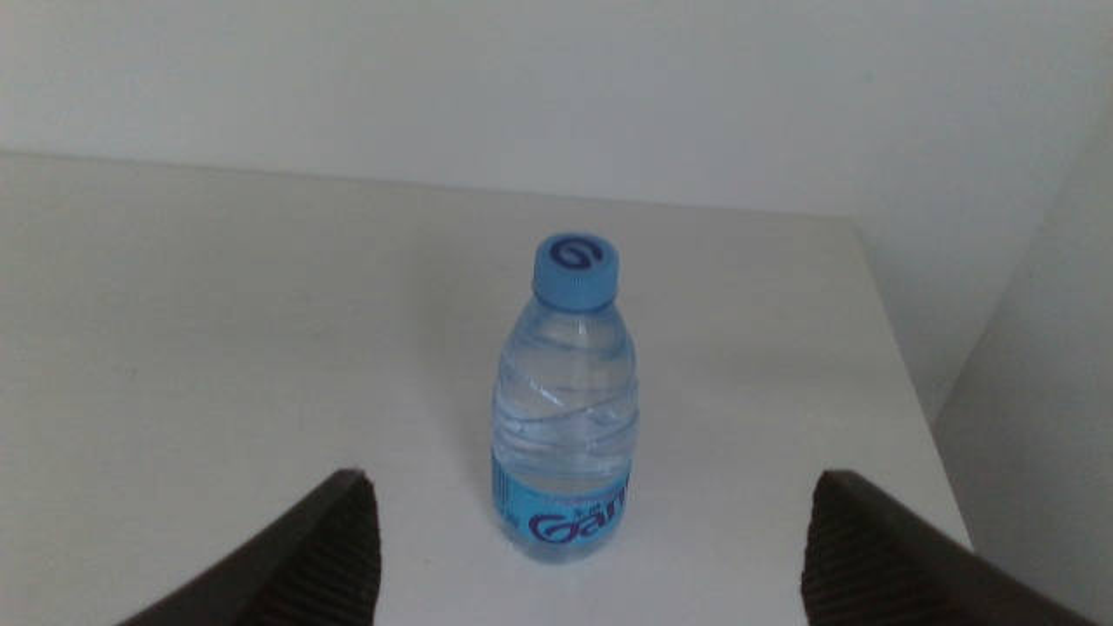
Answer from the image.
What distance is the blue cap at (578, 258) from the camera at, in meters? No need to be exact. 0.29 m
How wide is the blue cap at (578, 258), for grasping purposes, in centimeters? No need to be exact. 3 cm
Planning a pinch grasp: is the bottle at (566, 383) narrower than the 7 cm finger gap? yes
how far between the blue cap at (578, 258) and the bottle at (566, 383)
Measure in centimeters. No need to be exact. 5 cm
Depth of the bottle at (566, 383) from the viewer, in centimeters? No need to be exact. 30 cm
